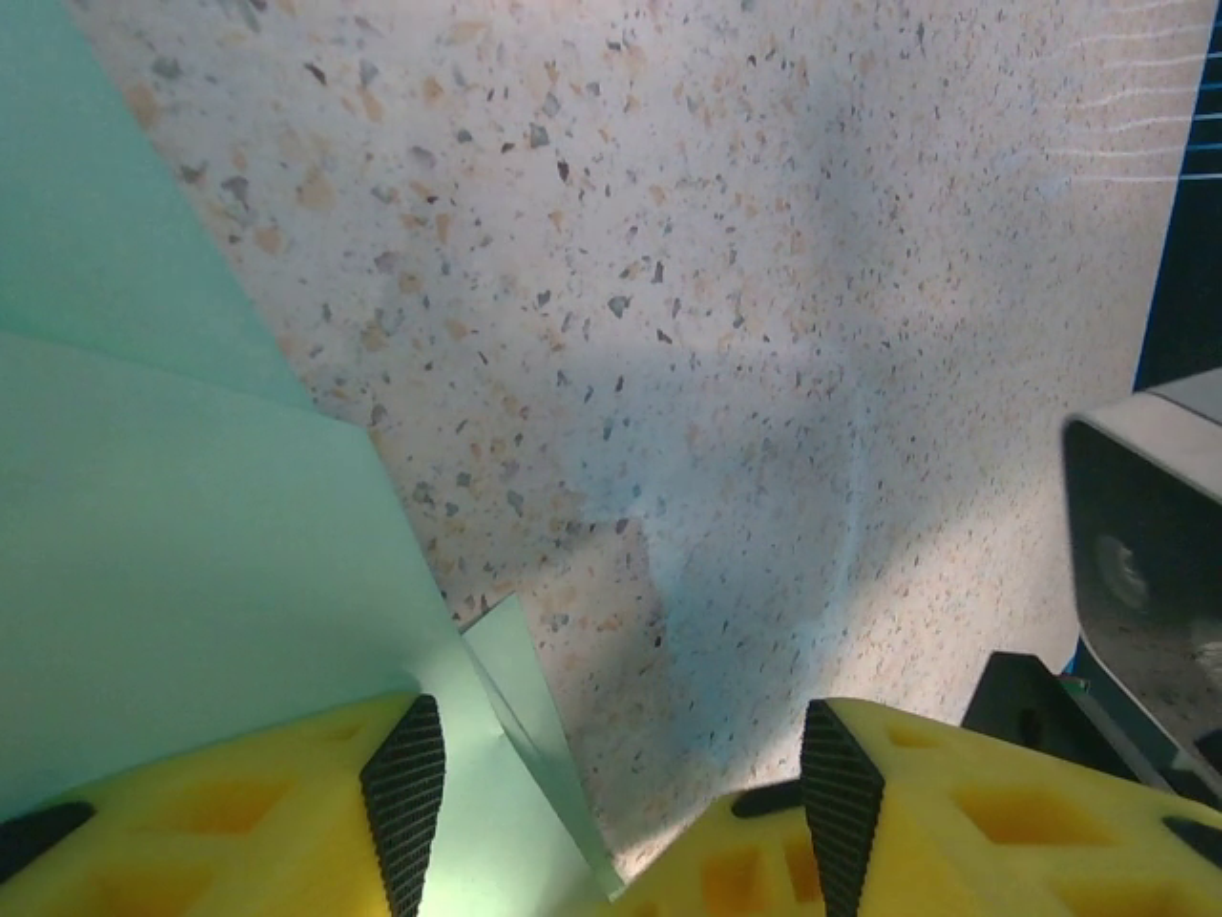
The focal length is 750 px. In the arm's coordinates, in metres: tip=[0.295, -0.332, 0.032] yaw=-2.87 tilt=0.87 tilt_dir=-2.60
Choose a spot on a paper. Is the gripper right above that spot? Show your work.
Paper: pixel (214, 574)
Going straight down, the gripper lands at: (505, 667)
Error right in the image ≈ -0.036 m
Error up in the image ≈ 0.027 m
Image right, in the arm's axes = (cos(yaw), sin(yaw)) = (cos(-2.87), sin(-2.87)) = (-0.963, -0.268)
Image up, in the arm's axes = (-sin(yaw), cos(yaw)) = (0.268, -0.963)
Move = error right × image right + error up × image up = -0.036 × (-0.963, -0.268) + 0.027 × (0.268, -0.963) = (0.042, -0.016) m
Goal = tip + move = (0.295, -0.332) + (0.042, -0.016) = (0.337, -0.348) m
Length of the move = √(0.042² + (-0.016)²) = 0.045 m
Lined up (within 0.02 m)? 0.045 ≥ 0.02, so no
